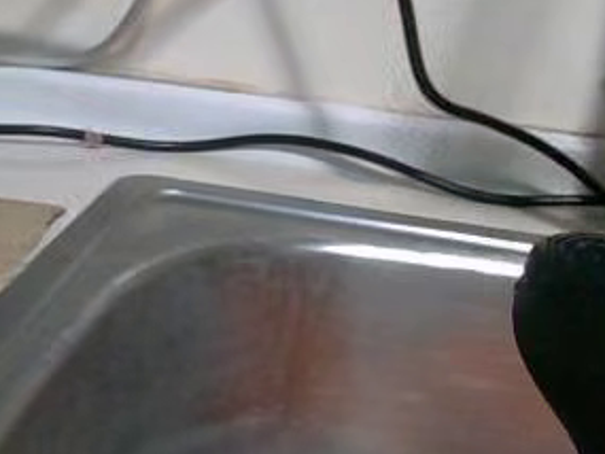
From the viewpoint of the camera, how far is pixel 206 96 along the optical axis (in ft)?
1.595

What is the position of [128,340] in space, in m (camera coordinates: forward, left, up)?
(0.323, 0.067, -0.043)

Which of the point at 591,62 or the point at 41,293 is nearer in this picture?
the point at 41,293

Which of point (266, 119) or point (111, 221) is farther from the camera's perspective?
point (266, 119)

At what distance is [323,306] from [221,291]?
0.171ft

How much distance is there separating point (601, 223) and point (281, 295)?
175mm

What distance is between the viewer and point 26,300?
0.290m

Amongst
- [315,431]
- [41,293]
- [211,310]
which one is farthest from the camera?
[315,431]

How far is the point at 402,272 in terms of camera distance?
39.8 centimetres

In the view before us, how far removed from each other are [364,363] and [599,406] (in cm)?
31.9

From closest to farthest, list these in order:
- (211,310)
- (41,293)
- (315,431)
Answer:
(41,293), (211,310), (315,431)

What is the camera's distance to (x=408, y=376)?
16.26 inches

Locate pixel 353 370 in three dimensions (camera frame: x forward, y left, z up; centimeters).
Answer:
(40.8, -2.3, -6.6)

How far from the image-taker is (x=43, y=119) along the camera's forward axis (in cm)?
47.8

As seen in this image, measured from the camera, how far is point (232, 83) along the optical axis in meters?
0.490

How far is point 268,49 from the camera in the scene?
481 millimetres

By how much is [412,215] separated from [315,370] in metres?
0.089

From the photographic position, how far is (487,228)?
0.423 meters

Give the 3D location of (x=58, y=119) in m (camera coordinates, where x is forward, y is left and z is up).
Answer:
(0.479, 0.142, 0.063)

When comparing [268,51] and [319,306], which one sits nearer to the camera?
[319,306]

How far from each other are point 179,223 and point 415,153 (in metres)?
0.156

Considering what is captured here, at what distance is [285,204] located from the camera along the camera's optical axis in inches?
16.40

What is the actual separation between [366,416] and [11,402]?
0.711 ft
